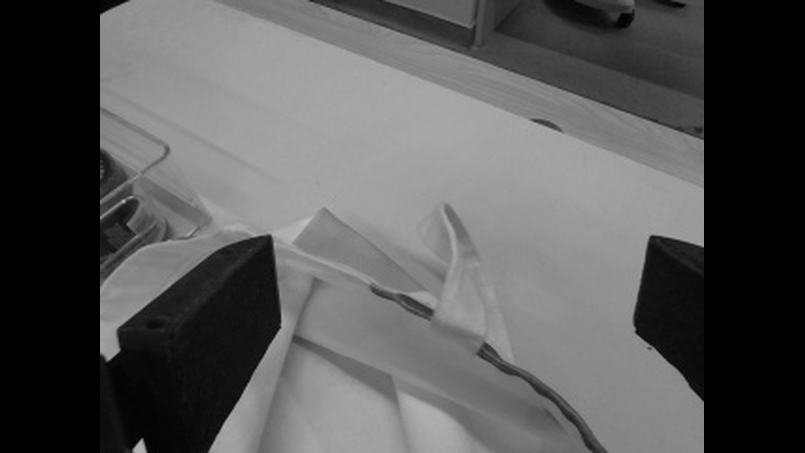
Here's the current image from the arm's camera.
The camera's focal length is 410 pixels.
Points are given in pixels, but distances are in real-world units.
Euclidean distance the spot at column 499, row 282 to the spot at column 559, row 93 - 26.8 cm
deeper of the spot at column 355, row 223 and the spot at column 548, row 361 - The spot at column 355, row 223
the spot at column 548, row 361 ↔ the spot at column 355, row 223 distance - 17.6 cm
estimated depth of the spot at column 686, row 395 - 25.3 cm
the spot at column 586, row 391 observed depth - 25.7 cm
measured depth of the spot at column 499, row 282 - 30.3 cm
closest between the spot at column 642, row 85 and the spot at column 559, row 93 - The spot at column 559, row 93
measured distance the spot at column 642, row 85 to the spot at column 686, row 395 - 143.2 cm
